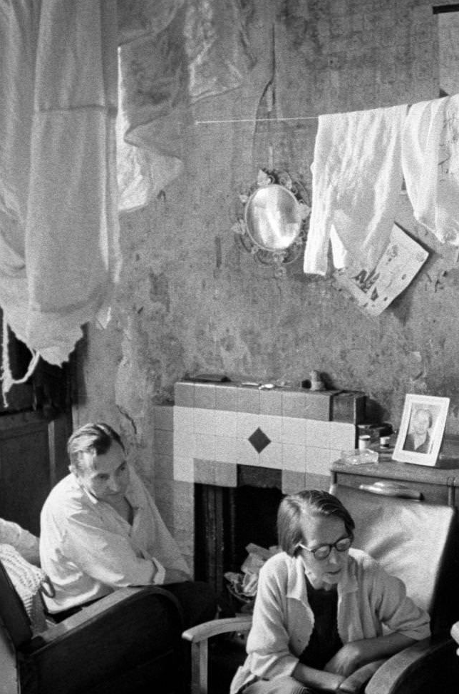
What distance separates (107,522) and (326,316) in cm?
157

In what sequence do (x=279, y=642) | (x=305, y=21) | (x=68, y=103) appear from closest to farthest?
(x=68, y=103), (x=279, y=642), (x=305, y=21)

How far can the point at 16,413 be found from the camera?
5.67m

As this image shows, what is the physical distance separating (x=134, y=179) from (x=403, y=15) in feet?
10.4

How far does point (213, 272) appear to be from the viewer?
18.1ft

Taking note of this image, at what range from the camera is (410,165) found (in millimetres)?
3763

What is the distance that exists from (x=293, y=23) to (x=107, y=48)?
360cm

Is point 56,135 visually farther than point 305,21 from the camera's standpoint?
No

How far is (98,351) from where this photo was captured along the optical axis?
587cm

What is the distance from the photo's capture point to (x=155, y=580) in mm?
4307

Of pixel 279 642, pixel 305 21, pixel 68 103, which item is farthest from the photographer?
pixel 305 21

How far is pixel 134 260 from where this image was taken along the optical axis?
581 centimetres

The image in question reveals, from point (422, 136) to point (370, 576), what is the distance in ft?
5.20

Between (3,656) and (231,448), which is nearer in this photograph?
(3,656)

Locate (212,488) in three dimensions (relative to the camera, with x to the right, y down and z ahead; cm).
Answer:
(-9, 76, 547)

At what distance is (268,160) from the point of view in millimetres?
5290

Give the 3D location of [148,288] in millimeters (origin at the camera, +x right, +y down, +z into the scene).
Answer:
(-447, -321, 5734)

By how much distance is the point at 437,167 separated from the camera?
3.66m

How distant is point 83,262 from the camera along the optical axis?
1.77m

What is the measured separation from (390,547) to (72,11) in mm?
2724

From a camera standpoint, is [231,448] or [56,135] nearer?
[56,135]

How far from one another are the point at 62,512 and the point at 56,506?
6 cm

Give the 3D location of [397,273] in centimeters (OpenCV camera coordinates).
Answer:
(81, -35, 493)
